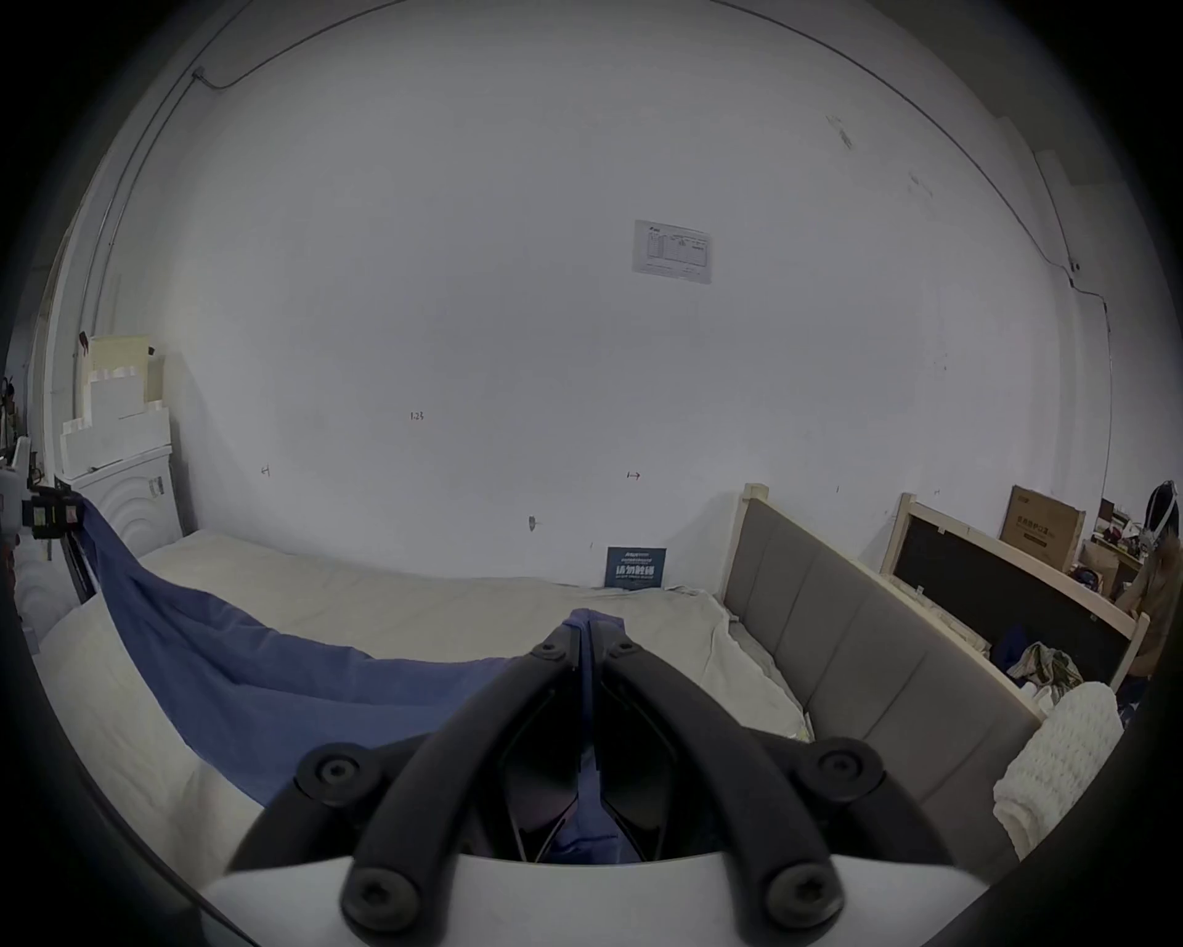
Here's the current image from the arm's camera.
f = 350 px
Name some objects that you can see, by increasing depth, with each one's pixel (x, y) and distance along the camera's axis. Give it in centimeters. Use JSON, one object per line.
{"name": "white paper notice", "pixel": [659, 249], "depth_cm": 82.7}
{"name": "dark blue sign", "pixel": [627, 568], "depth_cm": 103.0}

